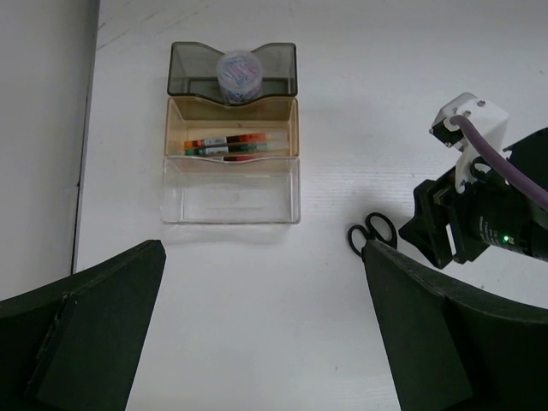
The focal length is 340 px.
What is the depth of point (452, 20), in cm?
52.4
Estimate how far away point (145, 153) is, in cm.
46.5
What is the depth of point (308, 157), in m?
0.470
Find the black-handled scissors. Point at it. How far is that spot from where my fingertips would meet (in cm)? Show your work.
Where the fingertips would meet: at (263, 246), depth ≈ 14.9 cm
Black-handled scissors: at (368, 231), depth ≈ 44.8 cm
Ahead = object depth − fingertip depth = 44.8 − 14.9 = 29.9 cm
Right of the fingertips ≈ 12.9 cm
Down from the fingertips ≈ 1.2 cm
Distance = √(ahead² + right² + down²) = √(29.9² + 12.9² + 1.2²) = 32.6 cm
